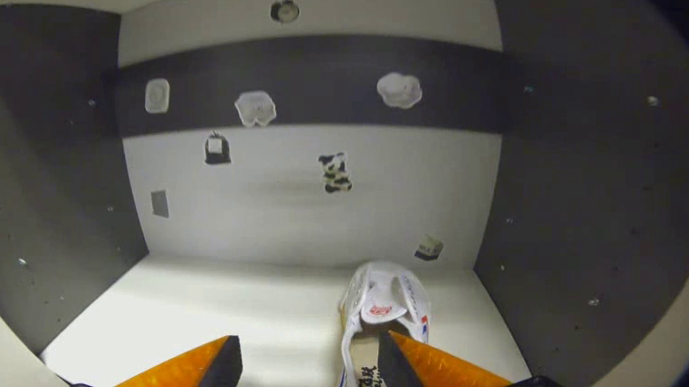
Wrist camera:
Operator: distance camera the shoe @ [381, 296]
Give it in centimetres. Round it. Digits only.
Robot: 23
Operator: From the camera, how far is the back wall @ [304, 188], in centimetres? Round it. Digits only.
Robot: 35
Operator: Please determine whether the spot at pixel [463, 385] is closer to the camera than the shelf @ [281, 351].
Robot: Yes.
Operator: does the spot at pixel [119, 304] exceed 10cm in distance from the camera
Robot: Yes.
